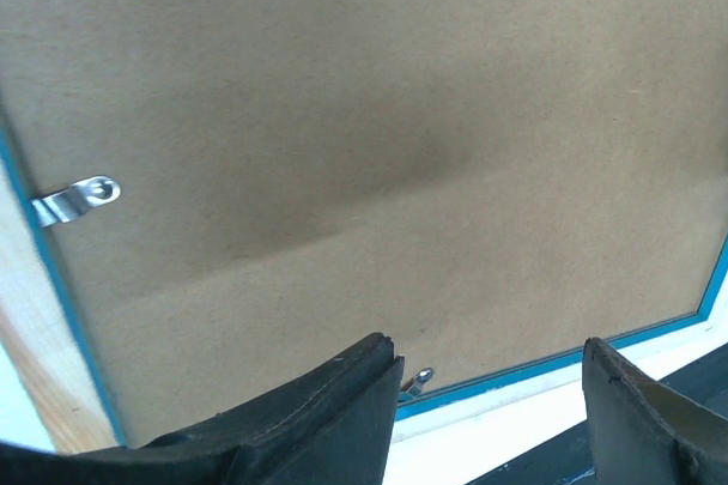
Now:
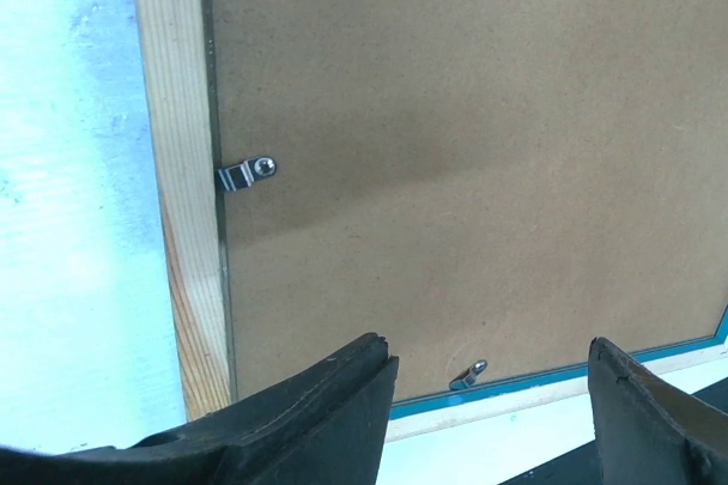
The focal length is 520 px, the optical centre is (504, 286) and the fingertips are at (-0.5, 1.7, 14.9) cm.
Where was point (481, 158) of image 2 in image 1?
[388, 151]
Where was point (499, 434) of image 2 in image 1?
[462, 436]
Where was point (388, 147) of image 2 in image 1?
[262, 151]
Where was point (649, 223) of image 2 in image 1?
[609, 202]
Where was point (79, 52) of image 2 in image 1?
out of view
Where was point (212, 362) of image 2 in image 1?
[85, 416]
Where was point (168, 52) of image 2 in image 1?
out of view
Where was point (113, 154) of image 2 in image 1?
out of view
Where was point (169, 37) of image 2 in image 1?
out of view
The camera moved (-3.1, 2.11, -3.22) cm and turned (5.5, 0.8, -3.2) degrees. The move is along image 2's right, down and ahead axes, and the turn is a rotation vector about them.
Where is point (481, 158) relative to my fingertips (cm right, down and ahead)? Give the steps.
Same point in image 1: (388, 151)
Lens distortion: small
Corrected for the turn = (388, 151) rotated by (-5.5, -0.8, 3.2) degrees = (389, 196)
Disparity in x = 389 - 481 = -92 px
Pixels from centre = 389 - 504 = -115 px
Depth = (focal length × move right - pixels from centre × move ahead) / disparity = (520 × (-3.1) - (-115) × (-3.22)) / (-92) = (-1612 - 370.3) / (-92) = -1982.3 / (-92) = 21.5 cm
Right of the camera = (x - centre x) × depth / focal length = (481 - 504) × 21.5 / 520 = -1.0 cm
Down from the camera = (y - centre y) × depth / focal length = (158 - 286) × 21.5 / 520 = -5.3 cm
From the fingertips = (right, down, depth) - fingertips = (-1.0, -5.3, 21.5) - (-0.5, 1.7, 14.9) = (-0.5, -7.0, 6.6) cm
Between the fingers? no
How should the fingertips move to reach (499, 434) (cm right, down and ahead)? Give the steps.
Same point in image 1: (462, 436)
Lens distortion: small
Corrected for the turn = (462, 436) rotated by (-5.5, -0.8, 3.2) degrees = (443, 489)
Disparity in x = 443 - 499 = -56 px
Pixels from centre = 443 - 504 = -61 px
Depth = (focal length × move right - pixels from centre × move ahead) / disparity = (520 × (-3.1) - (-61) × (-3.22)) / (-56) = (-1612 - 196.42) / (-56) = -1808.42 / (-56) = 32.3 cm
Right of the camera = (x - centre x) × depth / focal length = (499 - 504) × 32.3 / 520 = -0.3 cm
Down from the camera = (y - centre y) × depth / focal length = (434 - 286) × 32.3 / 520 = 9.2 cm
From the fingertips = (right, down, depth) - fingertips = (-0.3, 9.2, 32.3) - (-0.5, 1.7, 14.9) = (0.2, 7.5, 17.4) cm
Between the fingers? no
